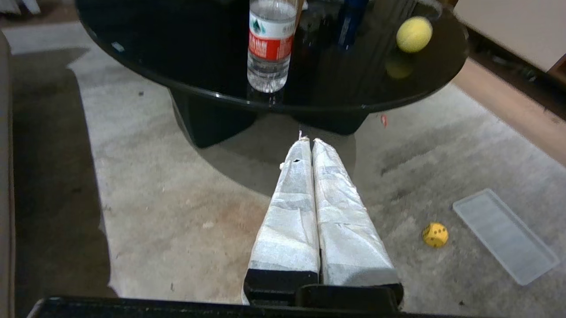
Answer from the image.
How wide should I open the fingers to get around the fuzzy yellow-green tennis ball seen at (415,30)?
0.064 metres or so.
What is the depth value of the fuzzy yellow-green tennis ball seen at (415,30)?
Around 0.557 metres.
